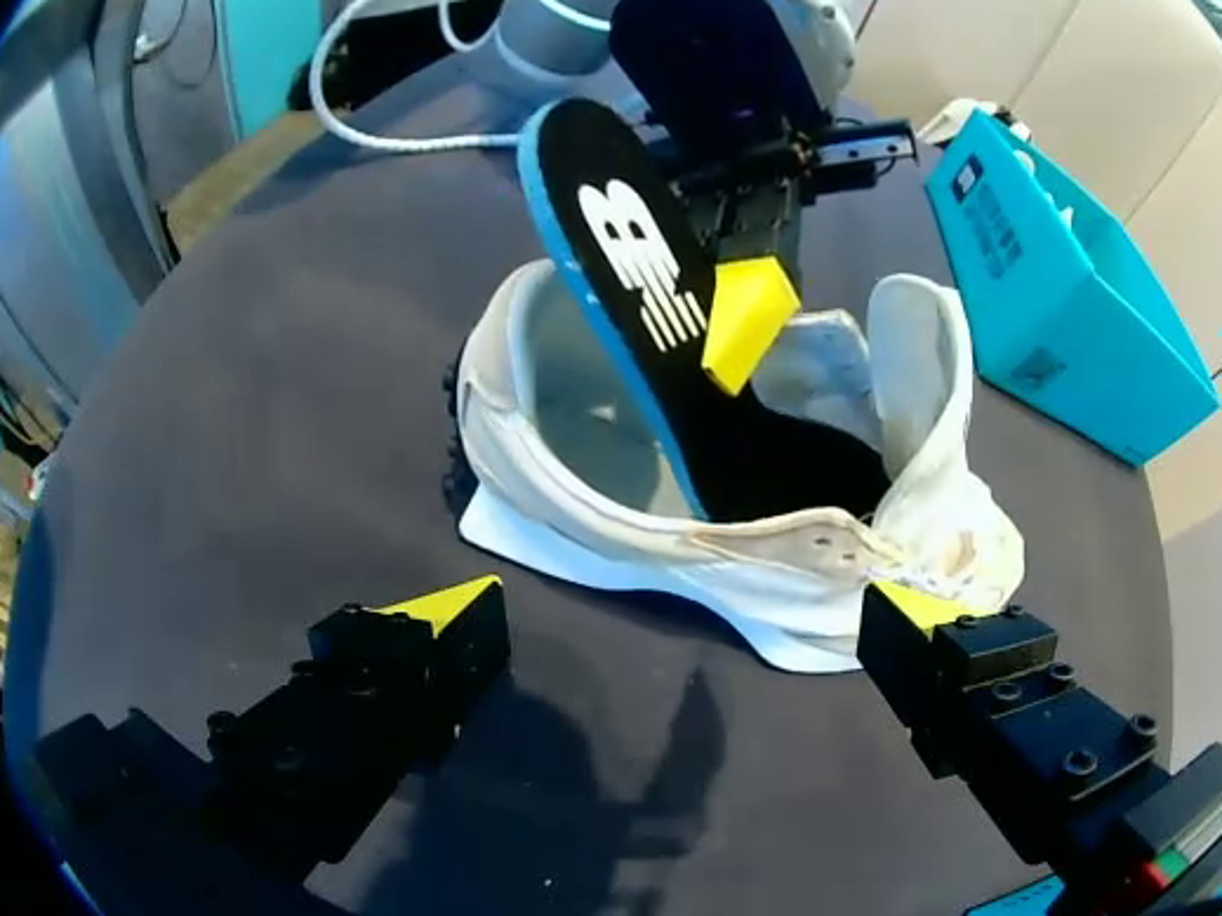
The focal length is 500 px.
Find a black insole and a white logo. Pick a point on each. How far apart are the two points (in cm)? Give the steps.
Black insole: pixel (716, 429), depth ≈ 14.3 cm
White logo: pixel (622, 227), depth ≈ 12.2 cm
Offset across the image ≈ 5.9 cm
Depth offset = 14.3 − 12.2 = 2.1 cm
Total distance = √(offset across the image² + depth offset²) = √(5.9² + 2.1²) = 6.3 cm
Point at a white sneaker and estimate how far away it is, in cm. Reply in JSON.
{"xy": [582, 500], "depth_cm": 14.5}
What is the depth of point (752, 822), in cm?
16.2
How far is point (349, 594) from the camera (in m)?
0.170
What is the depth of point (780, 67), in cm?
15.1
